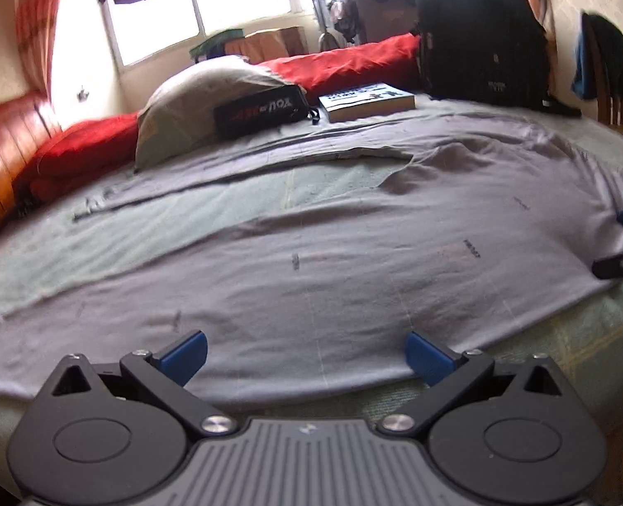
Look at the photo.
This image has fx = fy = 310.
Work out how far the surface at (x=540, y=239) is from the camera's viewpoint. Roughly is fine.
17 centimetres

How far back from the lens is the surface at (x=161, y=326)? Roughly is fine.
17 centimetres

Calculate the distance from the surface at (x=45, y=322) to the surface at (x=540, y=239). Roughly is fine.
42 centimetres

What's the z-distance of the surface at (x=190, y=253) from the camera? Roughly is fine.
24 centimetres

Please report the distance between the lens and the surface at (x=442, y=105). Roughly is fine.
54 centimetres

How much more depth does the surface at (x=357, y=100) have than the surface at (x=45, y=322)? Roughly is fine.
39 centimetres

